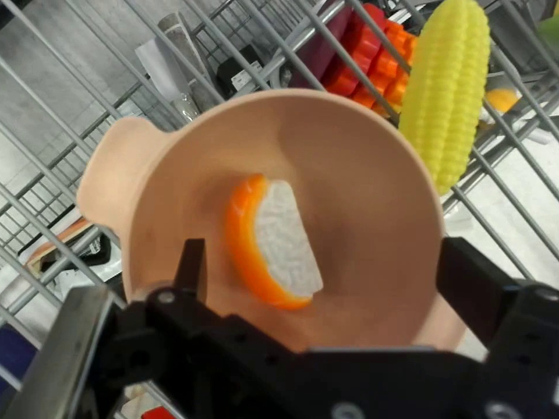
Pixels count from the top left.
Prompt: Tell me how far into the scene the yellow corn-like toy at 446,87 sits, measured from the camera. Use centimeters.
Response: 18.8

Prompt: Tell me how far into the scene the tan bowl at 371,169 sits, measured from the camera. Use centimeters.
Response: 18.0

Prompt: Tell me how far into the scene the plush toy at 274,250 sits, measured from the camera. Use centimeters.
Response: 19.3

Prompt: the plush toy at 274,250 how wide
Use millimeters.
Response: 36

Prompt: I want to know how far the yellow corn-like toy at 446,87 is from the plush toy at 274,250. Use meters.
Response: 0.105

